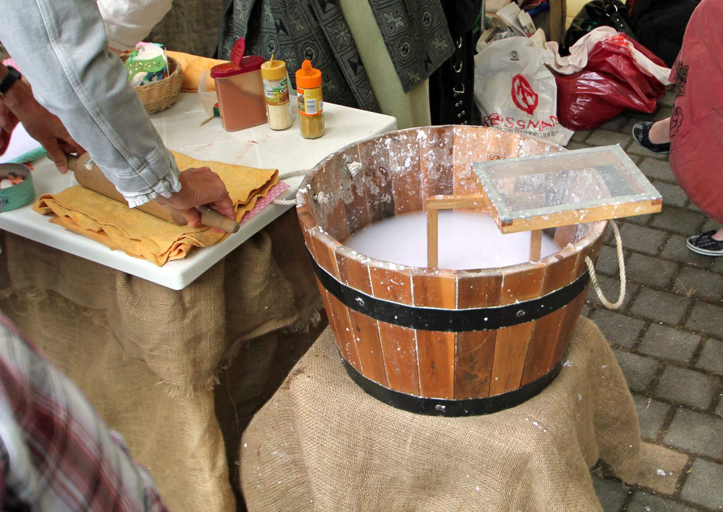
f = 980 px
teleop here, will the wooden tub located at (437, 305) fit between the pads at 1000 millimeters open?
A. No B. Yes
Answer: B
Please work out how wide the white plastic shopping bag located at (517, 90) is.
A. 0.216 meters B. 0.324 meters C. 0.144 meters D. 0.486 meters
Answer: B
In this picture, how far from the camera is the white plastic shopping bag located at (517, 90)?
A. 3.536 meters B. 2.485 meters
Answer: A
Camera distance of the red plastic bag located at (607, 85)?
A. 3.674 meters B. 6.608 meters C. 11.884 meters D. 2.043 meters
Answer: A
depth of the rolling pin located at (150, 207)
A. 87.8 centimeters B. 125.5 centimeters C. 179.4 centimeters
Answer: C
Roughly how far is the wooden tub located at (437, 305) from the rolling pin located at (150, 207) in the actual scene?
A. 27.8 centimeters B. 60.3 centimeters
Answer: B
